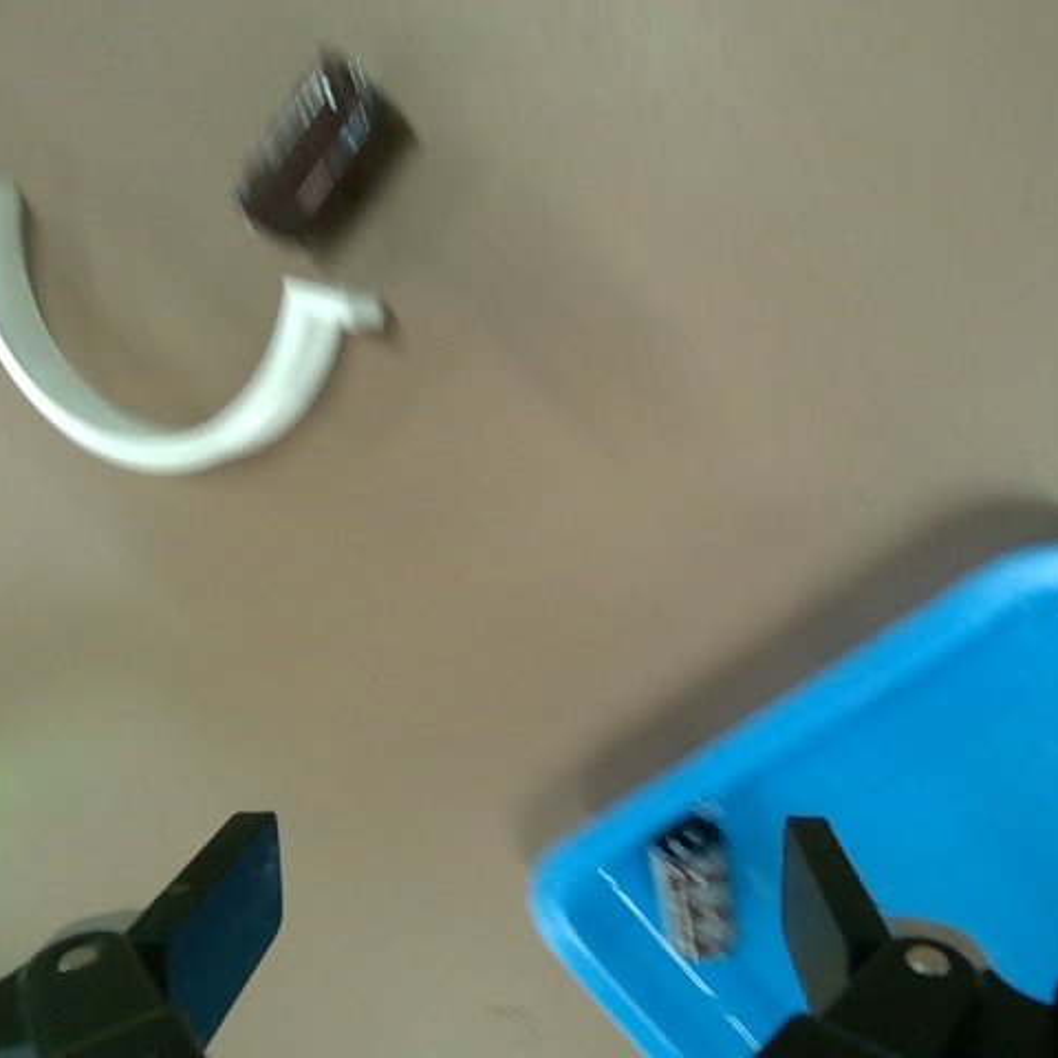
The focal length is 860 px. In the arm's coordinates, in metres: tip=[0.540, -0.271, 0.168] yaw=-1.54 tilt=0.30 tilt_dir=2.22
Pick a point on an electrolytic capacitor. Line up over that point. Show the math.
Electrolytic capacitor: at (322, 148)
Going straight down, the gripper lands at: (668, 586)
Error right in the picture ≈ -0.118 m
Error up in the picture ≈ 0.159 m
Picture right, in the arm's axes = (cos(yaw), sin(yaw)) = (cos(-1.54), sin(-1.54)) = (0.031, -1.000)
Picture up, in the arm's axes = (-sin(yaw), cos(yaw)) = (1.000, 0.031)
Move = error right × picture right + error up × picture up = -0.118 × (0.031, -1.000) + 0.159 × (1.000, 0.031) = (0.155, 0.123) m
Goal = tip + move = (0.540, -0.271) + (0.155, 0.123) = (0.695, -0.148) m
Length of the move = √(0.155² + 0.123²) = 0.198 m
Already lined up (within 0.02 m)? 0.198 ≥ 0.02, so no
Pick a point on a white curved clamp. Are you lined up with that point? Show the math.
White curved clamp: at (155, 448)
Going straight down, the gripper lands at: (668, 586)
Error right in the picture ≈ -0.206 m
Error up in the picture ≈ 0.051 m
Picture right, in the arm's axes = (cos(yaw), sin(yaw)) = (cos(-1.54), sin(-1.54)) = (0.031, -1.000)
Picture up, in the arm's axes = (-sin(yaw), cos(yaw)) = (1.000, 0.031)
Move = error right × picture right + error up × picture up = -0.206 × (0.031, -1.000) + 0.051 × (1.000, 0.031) = (0.045, 0.208) m
Goal = tip + move = (0.540, -0.271) + (0.045, 0.208) = (0.585, -0.063) m
Length of the move = √(0.045² + 0.208²) = 0.213 m
Lined up (within 0.02 m)? 0.213 ≥ 0.02, so no
